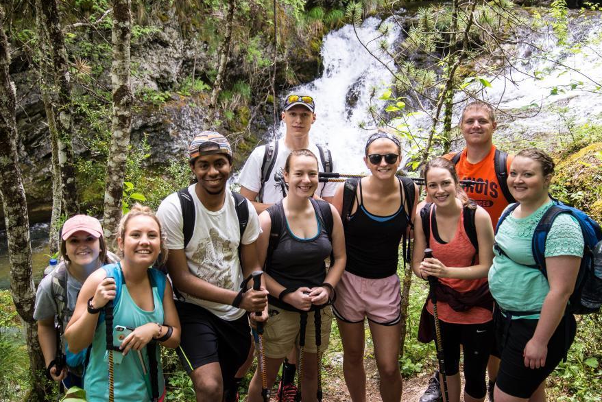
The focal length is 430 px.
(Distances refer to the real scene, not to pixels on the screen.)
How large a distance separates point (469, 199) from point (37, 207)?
37.5 feet

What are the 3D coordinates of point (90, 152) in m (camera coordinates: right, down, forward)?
(-5.48, -1.26, 11.10)

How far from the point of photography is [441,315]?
349 cm

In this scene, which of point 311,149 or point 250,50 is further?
point 250,50

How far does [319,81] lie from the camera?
53.6ft

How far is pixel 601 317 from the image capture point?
13.1ft

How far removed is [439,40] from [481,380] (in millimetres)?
3353

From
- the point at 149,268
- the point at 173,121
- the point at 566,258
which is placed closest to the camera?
the point at 566,258

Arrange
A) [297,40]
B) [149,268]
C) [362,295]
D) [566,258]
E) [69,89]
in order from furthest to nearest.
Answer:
[297,40], [69,89], [362,295], [149,268], [566,258]

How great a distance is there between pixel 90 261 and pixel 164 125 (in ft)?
33.6

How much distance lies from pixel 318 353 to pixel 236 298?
90 cm

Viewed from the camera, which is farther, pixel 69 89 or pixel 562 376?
pixel 69 89

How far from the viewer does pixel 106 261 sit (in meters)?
3.16

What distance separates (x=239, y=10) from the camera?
13550 mm

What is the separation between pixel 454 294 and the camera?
3402mm

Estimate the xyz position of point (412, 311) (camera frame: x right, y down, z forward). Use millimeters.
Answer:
(1595, 1584, 6176)

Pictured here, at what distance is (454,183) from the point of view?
3.34 m

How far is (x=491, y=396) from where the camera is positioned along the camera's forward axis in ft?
13.4

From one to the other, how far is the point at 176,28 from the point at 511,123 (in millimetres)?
10138

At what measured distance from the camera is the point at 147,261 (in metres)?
2.78

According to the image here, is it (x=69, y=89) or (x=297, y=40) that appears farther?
(x=297, y=40)

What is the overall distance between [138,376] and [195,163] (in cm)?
146

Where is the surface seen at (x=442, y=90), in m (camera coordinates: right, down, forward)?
(1.63, -1.27, 4.90)
